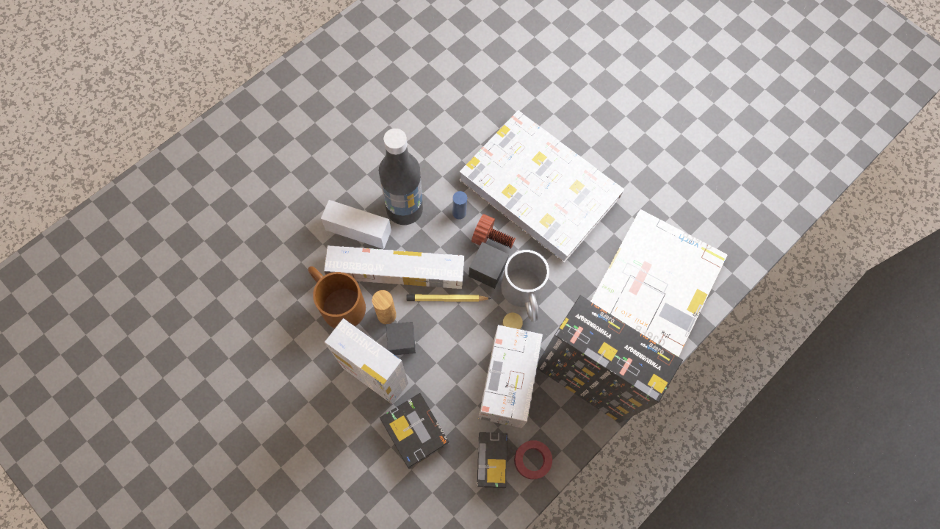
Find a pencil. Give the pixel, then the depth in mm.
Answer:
(446,297), 1114 mm

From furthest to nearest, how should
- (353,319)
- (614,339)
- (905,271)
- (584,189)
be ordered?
(905,271), (584,189), (353,319), (614,339)

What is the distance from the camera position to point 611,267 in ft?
3.73

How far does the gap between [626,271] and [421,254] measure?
324mm

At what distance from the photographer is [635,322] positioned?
1107mm

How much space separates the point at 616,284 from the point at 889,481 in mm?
447

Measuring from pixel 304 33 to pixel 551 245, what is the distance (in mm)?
1299

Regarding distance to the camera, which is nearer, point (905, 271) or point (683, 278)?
point (683, 278)

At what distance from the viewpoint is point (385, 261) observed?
1.10 meters

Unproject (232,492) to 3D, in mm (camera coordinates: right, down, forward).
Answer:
(-338, 324, 1021)

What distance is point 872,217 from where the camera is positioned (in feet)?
6.41

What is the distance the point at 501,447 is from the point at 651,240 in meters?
0.41

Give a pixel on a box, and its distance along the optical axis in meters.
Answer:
(368, 361), 0.914 meters

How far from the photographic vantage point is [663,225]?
3.811 feet

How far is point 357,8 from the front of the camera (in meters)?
1.30

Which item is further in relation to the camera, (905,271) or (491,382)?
(905,271)

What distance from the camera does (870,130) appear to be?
124.7cm

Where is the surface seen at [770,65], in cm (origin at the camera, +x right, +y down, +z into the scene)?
(53.8, -35.5, 128.5)

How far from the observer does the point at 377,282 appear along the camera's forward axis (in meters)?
1.13
